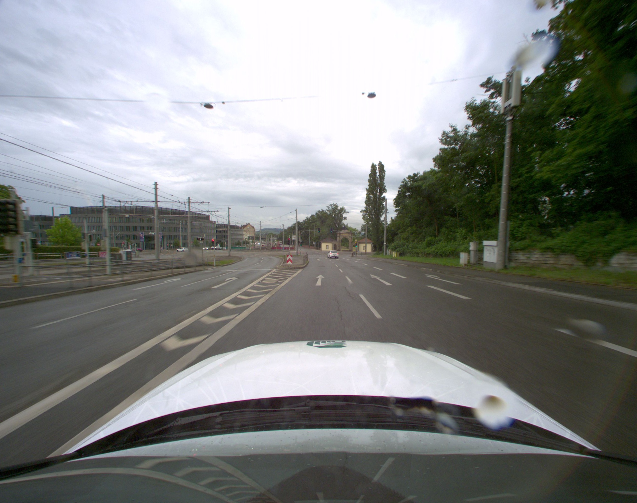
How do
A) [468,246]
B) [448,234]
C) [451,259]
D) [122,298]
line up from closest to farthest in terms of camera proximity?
1. [122,298]
2. [468,246]
3. [451,259]
4. [448,234]

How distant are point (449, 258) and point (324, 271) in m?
12.1

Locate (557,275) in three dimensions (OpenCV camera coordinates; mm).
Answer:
(10613, 1119, 10802)

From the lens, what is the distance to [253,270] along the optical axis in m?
20.5

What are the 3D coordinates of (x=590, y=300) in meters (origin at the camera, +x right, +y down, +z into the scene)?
(7.66, 1.44, 6.82)

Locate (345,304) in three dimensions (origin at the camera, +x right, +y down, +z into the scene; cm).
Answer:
(67, 155, 694)

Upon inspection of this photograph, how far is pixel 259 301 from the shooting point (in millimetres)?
7495

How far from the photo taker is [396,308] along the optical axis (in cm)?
642

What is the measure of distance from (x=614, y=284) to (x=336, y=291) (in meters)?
9.86

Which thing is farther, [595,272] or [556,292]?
[595,272]

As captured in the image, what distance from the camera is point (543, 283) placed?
942 centimetres

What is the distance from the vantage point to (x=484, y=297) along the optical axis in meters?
7.66

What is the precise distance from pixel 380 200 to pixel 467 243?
35943 millimetres

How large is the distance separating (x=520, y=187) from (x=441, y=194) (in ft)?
35.1

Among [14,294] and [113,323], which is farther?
[14,294]

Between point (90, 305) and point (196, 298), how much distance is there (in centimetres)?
294

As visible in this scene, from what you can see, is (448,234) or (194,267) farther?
(448,234)

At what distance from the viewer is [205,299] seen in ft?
26.1

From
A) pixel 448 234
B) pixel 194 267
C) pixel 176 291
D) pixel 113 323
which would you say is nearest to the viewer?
pixel 113 323

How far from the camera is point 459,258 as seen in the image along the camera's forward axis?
21.4m

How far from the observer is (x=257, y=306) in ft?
21.9

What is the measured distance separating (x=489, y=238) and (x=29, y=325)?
2533cm

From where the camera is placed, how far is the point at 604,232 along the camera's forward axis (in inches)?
466
